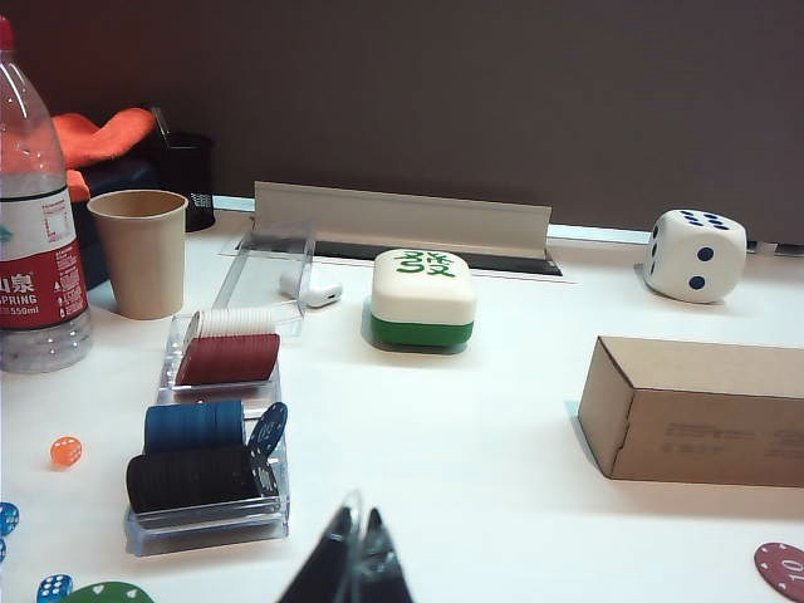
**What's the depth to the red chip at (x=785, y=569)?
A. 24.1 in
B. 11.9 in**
B.

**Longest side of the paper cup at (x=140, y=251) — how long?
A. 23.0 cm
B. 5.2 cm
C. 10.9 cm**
C.

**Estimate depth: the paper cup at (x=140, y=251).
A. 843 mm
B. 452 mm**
B.

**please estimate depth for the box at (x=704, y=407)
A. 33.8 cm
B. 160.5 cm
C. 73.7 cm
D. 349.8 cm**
A.

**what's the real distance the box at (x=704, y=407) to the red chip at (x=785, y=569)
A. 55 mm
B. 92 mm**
B.

